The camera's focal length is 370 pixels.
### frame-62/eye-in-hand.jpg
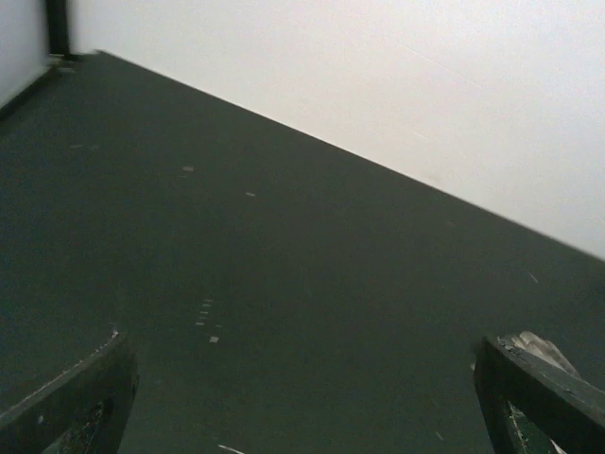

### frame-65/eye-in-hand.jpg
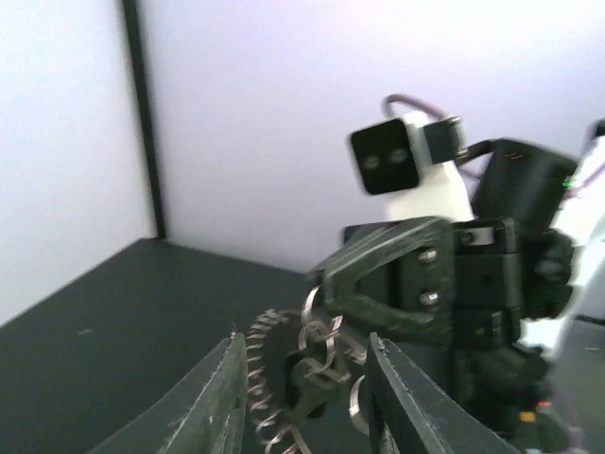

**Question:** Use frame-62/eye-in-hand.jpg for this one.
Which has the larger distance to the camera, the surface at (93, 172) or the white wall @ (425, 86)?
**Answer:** The white wall @ (425, 86).

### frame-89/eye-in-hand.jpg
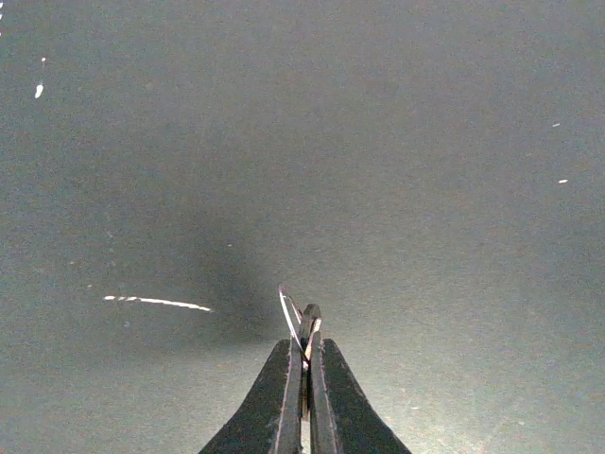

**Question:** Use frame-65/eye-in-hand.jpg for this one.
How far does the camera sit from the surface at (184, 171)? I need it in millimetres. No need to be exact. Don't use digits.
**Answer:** Eight hundred seventy-seven millimetres.

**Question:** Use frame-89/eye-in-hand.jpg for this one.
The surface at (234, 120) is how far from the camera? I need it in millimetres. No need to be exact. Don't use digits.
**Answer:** One hundred sixty-eight millimetres.

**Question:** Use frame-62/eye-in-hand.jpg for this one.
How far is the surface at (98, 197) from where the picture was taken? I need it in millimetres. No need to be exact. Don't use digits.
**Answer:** Three hundred ninety-three millimetres.

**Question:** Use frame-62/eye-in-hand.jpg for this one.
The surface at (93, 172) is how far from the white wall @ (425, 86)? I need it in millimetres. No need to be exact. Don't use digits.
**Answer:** Four hundred sixty-six millimetres.

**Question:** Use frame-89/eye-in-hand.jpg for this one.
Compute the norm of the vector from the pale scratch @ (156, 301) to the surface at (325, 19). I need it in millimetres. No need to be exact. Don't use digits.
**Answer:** One hundred fifty-six millimetres.

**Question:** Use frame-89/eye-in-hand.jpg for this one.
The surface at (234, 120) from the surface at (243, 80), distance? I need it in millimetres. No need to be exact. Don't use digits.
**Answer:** Twenty millimetres.

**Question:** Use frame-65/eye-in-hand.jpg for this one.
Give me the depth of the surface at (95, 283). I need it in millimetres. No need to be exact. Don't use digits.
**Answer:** Seven hundred thirty-five millimetres.

